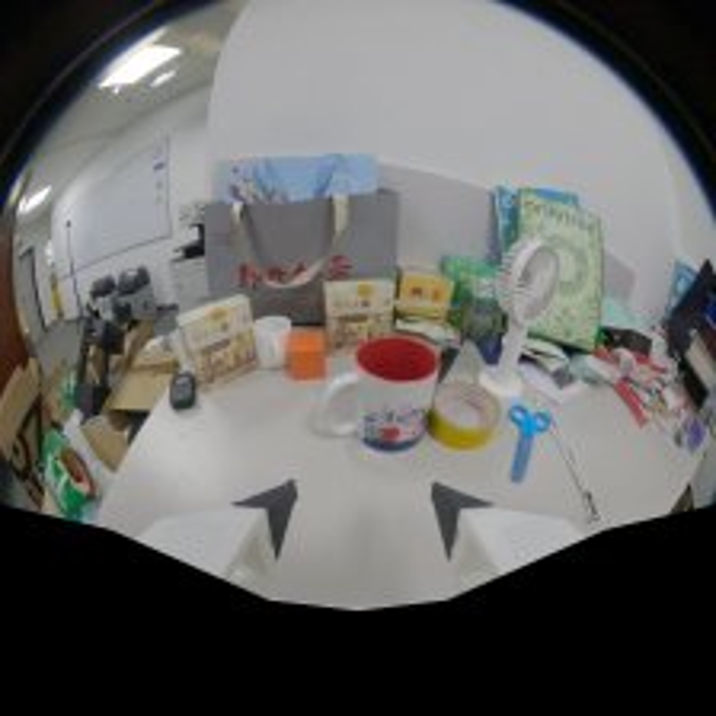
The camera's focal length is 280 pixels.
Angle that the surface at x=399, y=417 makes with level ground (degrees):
90
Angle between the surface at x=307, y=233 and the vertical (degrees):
3
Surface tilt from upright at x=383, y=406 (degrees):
0
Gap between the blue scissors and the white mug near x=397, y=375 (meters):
0.105
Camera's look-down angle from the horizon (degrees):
33
